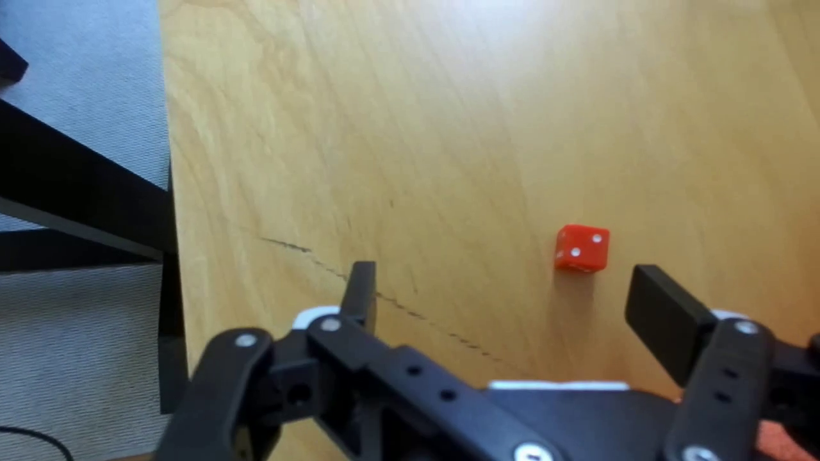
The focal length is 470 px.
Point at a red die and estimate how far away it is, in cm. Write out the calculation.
Location: (582, 249)
Opposite edges: (579, 271), (584, 225)
Span in the image = √((584 − 579)² + (271 − 225)²) = 46 px
Real span ≈ 1.7 cm
Depth = focal length × real span ÷ span in the image = 470 × 1.7 ÷ 46 = 17.4 cm
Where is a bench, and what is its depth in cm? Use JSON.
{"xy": [410, 160], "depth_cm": 19.6}
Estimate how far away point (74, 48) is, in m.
1.10
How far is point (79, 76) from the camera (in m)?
1.08
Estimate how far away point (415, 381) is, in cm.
8.8
